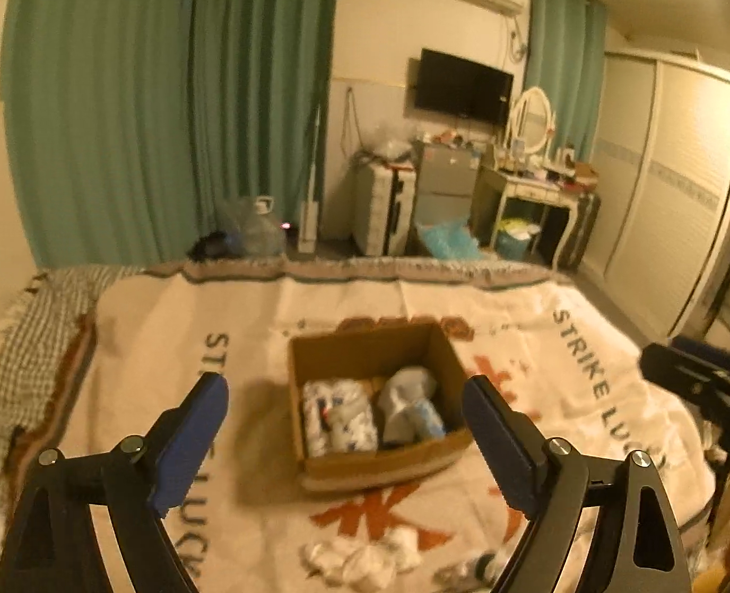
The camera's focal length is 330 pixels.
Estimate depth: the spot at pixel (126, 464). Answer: 5.9 centimeters
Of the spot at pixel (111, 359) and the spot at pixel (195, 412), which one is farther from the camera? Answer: the spot at pixel (111, 359)
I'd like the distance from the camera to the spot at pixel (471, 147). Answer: 190.7 centimeters
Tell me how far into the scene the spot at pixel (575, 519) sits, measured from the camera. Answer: 4.9 centimeters
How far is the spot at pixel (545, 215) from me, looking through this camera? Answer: 236.1 centimeters
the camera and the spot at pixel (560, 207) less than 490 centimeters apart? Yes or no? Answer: yes
